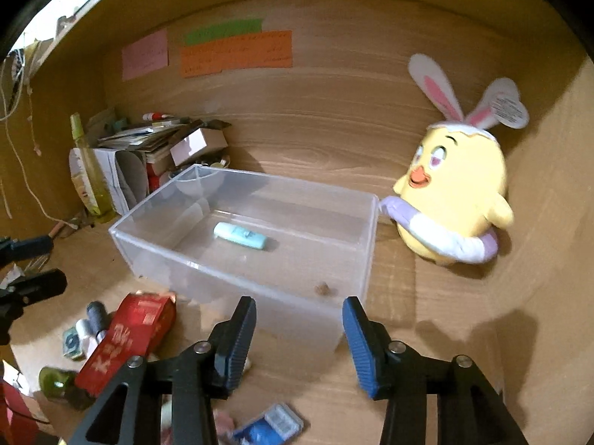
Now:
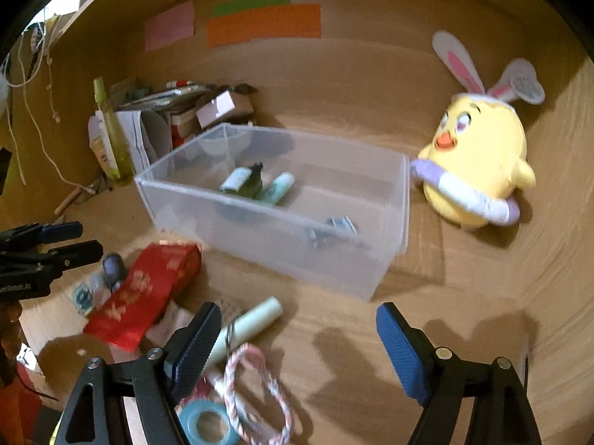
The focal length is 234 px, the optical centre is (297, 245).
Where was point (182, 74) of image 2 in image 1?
[158, 105]
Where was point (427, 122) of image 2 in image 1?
[404, 151]
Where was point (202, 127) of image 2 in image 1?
[176, 165]
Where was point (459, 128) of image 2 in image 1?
[433, 163]
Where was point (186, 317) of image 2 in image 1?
hidden
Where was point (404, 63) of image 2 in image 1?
[378, 90]
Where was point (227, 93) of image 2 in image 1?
[199, 130]
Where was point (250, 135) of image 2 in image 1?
[222, 175]
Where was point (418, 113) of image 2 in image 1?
[393, 143]
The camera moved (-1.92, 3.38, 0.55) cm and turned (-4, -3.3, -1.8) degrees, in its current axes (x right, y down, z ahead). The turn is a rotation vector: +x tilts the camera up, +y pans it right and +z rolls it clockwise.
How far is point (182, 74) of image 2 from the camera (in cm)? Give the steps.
In image 1: (158, 105)
Lens distortion: too large to triangulate
Estimated depth ≈ 33.2 cm
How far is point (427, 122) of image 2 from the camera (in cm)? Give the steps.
In image 1: (404, 151)
Lens distortion: too large to triangulate
Estimated depth ≈ 28.8 cm
